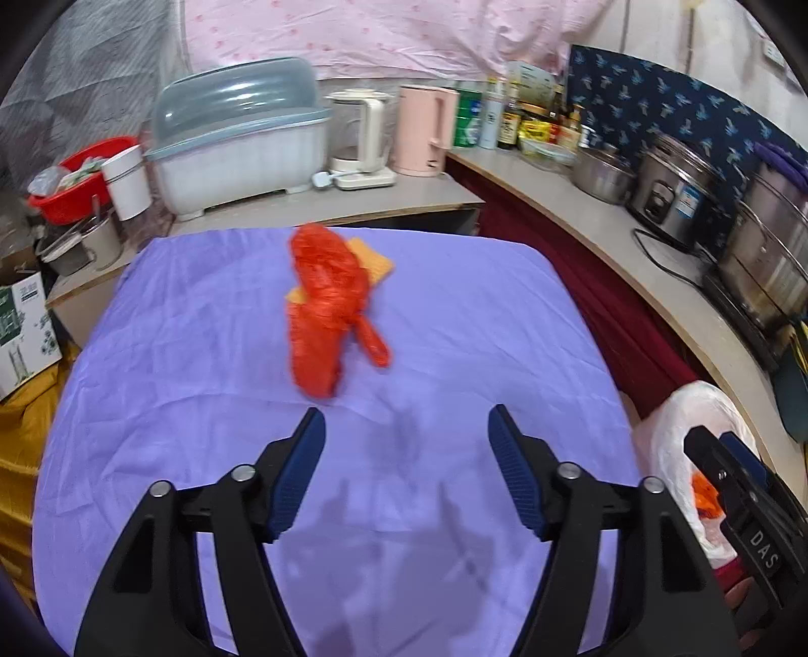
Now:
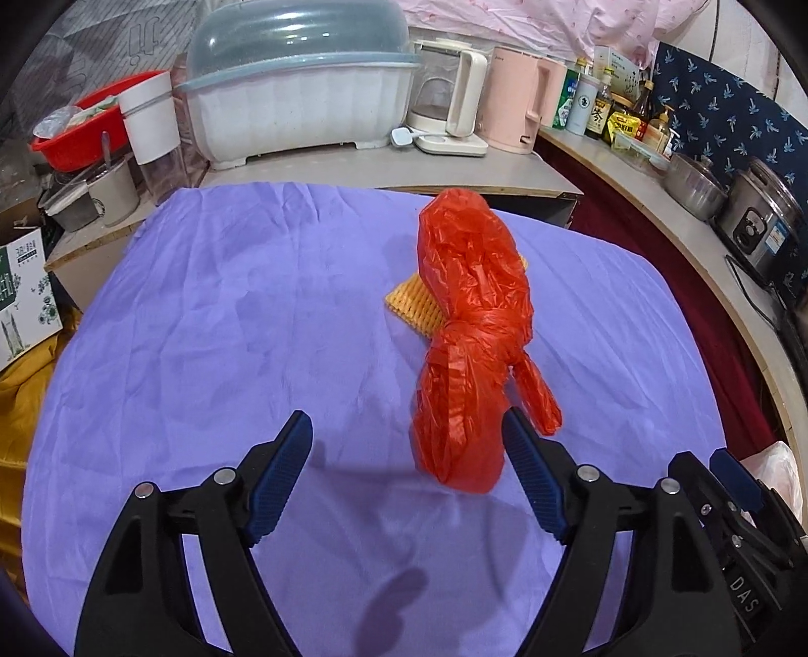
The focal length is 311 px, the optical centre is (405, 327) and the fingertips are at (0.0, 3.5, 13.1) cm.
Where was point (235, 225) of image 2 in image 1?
[196, 262]
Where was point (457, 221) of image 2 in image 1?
[304, 241]
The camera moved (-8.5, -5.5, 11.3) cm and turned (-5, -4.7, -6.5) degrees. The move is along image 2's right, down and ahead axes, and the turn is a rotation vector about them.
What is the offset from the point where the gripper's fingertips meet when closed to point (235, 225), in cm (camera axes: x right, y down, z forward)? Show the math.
Same point in image 1: (196, 262)
Lens distortion: too large to triangulate
Depth ≈ 26.8 cm
Right of the camera ≈ -17.2 cm
Down from the camera ≈ -10.4 cm
Offset = (right, down, depth) - fingertips = (-17.2, -10.4, 26.8) - (0.0, 3.5, 13.1) = (-17.2, -13.9, 13.7) cm
Between the fingers? no
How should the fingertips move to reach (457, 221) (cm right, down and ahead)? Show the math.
Same point in image 1: (304, 241)
Lens distortion: too large to triangulate
Depth ≈ 15.4 cm
Right of the camera ≈ 2.7 cm
Down from the camera ≈ -5.5 cm
Offset = (right, down, depth) - fingertips = (2.7, -5.5, 15.4) - (0.0, 3.5, 13.1) = (2.7, -9.0, 2.3) cm
Between the fingers? no
